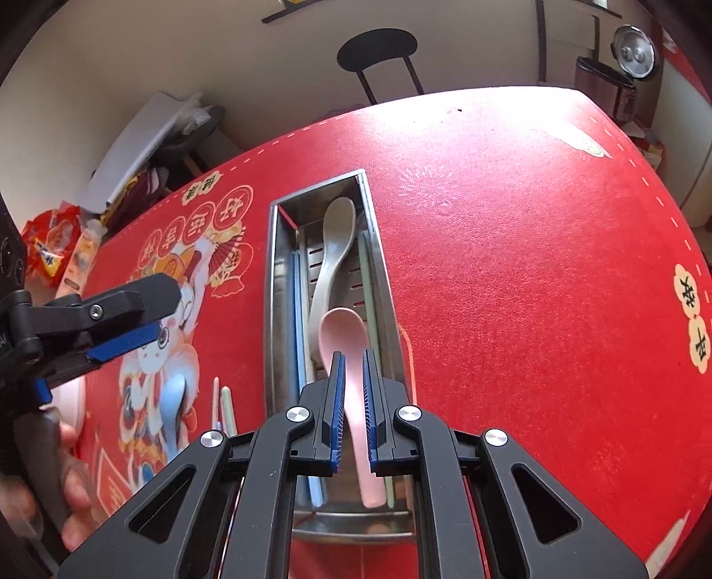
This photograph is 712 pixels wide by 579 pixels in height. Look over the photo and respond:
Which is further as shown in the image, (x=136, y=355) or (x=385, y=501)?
(x=136, y=355)

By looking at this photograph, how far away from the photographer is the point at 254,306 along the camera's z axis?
261mm

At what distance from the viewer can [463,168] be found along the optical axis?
0.25 m

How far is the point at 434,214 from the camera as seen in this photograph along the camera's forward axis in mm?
236

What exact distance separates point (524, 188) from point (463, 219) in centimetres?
8.0

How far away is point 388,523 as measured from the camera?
0.14 metres

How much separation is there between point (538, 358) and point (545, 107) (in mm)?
356

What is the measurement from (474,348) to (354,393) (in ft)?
0.30

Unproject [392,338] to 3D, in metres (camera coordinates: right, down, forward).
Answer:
(0.025, 0.025, 0.163)

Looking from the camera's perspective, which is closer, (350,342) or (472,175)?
(350,342)

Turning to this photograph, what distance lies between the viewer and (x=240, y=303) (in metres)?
0.27

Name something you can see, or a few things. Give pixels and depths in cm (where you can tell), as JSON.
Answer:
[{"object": "steel tray", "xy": [378, 250], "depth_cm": 19.0}, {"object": "pink spoon", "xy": [345, 352]}]

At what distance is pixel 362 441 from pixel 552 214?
248 mm

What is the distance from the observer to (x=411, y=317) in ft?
0.68

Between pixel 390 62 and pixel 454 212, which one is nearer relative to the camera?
pixel 454 212

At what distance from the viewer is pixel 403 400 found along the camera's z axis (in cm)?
8.8

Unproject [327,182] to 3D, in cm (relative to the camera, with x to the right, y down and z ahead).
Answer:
(-2.1, -10.5, 23.9)

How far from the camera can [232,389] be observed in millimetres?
231
